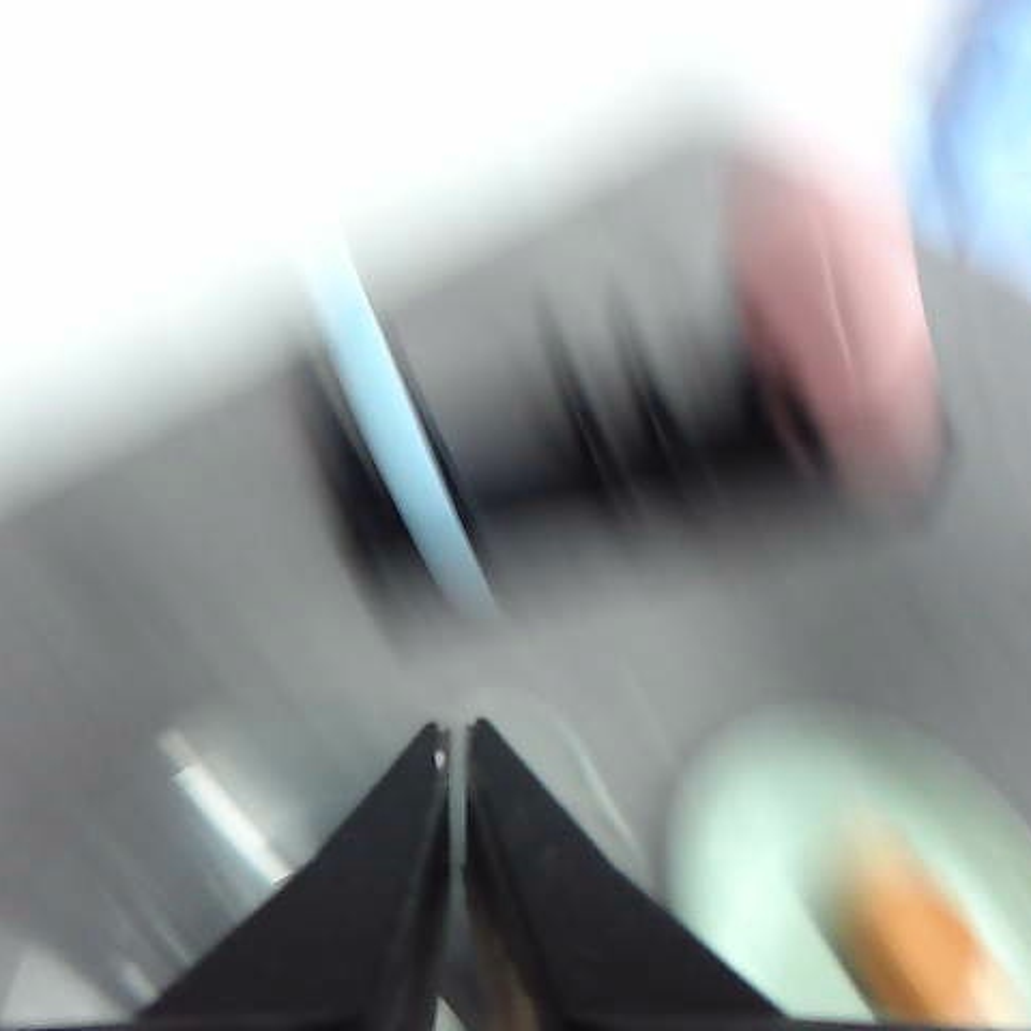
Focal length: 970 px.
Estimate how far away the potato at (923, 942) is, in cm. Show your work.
Actual size ≈ 6.6 cm
Edge pixels: (859, 985), (965, 915)
Size in pixels = √((965 - 859)² + (985 - 915)²) = 127 px
Depth = focal length × actual size / size in pixels = 970 × 6.6 / 127 = 50.4 cm
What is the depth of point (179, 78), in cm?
66.8
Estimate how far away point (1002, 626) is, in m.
0.630
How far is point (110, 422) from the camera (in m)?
0.709
